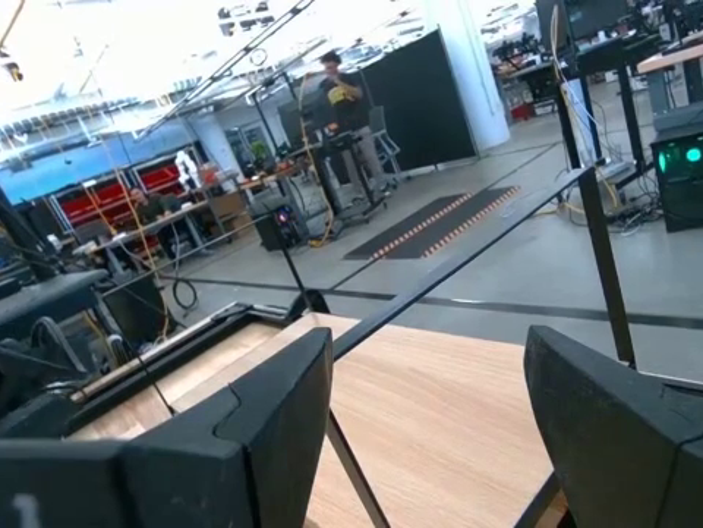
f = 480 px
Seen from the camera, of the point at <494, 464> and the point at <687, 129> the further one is the point at <687, 129>.
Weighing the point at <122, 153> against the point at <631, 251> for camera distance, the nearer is the point at <631, 251>.
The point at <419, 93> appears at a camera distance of 4.69m.
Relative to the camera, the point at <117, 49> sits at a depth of 4.27m.
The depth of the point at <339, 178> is 4.68m.
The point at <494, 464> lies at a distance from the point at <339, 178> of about 4.49m.
